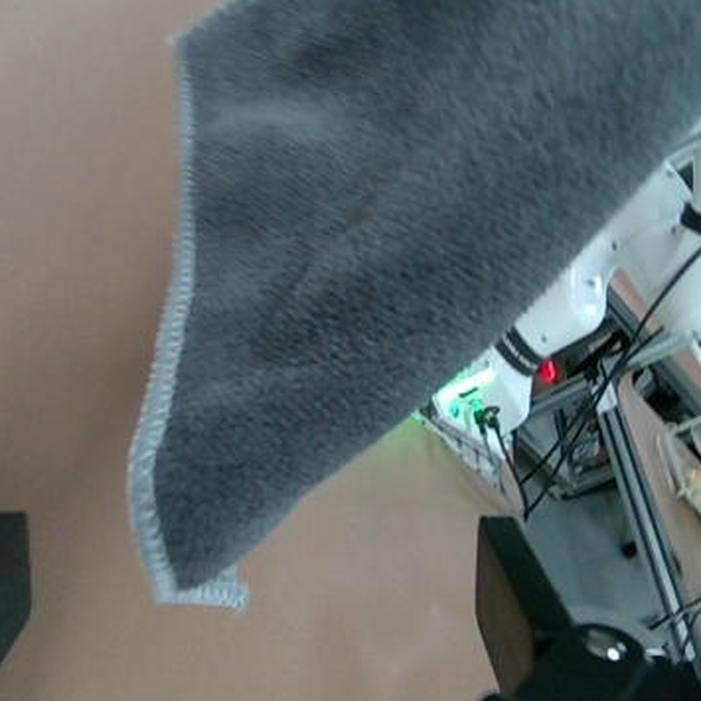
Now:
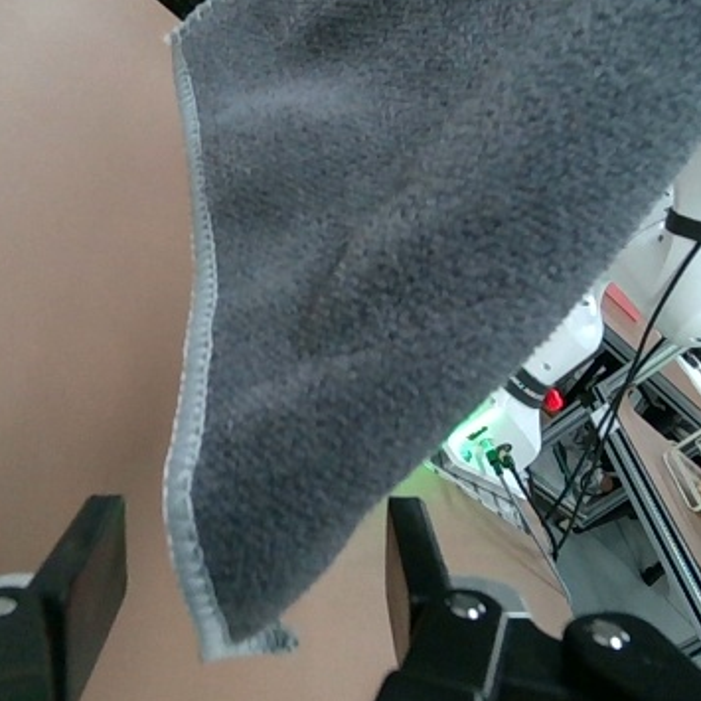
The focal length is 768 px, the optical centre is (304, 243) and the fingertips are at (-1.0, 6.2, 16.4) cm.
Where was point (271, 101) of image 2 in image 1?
[258, 118]
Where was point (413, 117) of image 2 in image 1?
[379, 152]
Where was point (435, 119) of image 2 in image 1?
[396, 158]
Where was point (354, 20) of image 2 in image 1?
[339, 52]
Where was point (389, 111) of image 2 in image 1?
[360, 143]
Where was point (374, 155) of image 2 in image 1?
[342, 182]
